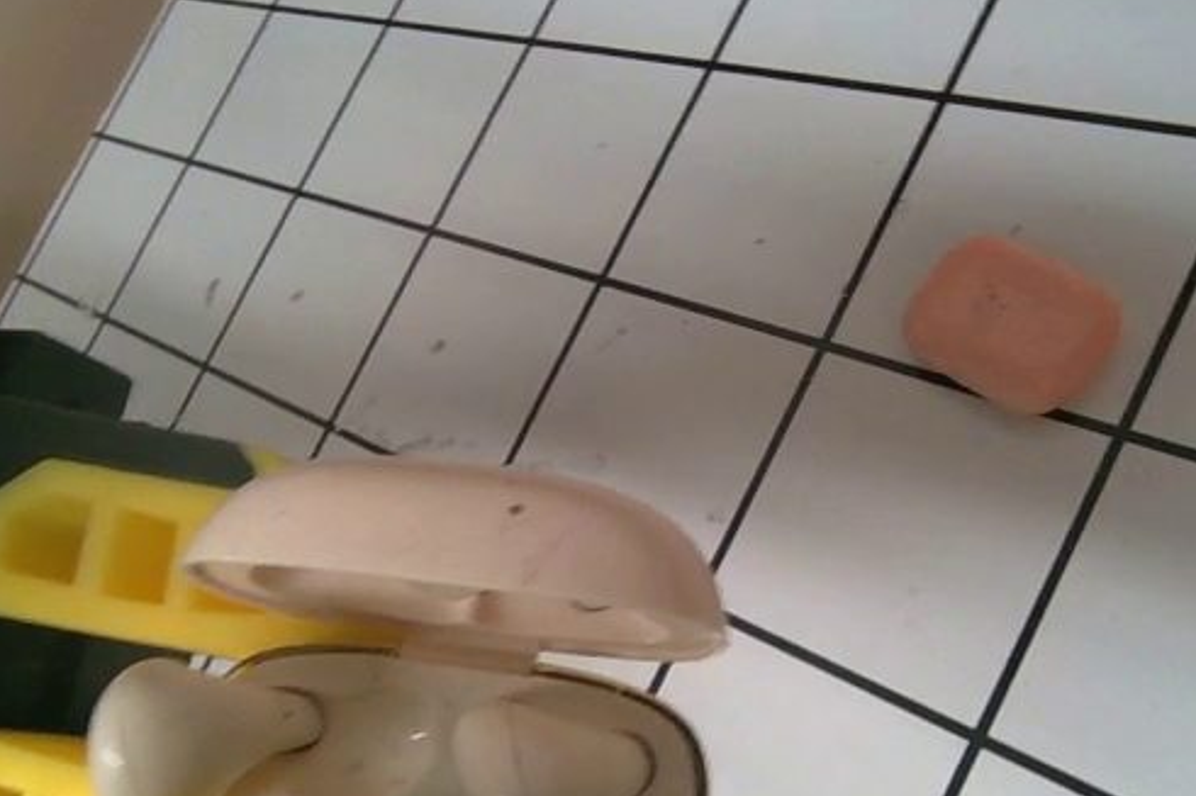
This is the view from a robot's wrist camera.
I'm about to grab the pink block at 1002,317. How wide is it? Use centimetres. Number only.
5.8
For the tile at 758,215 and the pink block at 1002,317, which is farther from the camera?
tile
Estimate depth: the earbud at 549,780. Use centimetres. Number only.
9.2
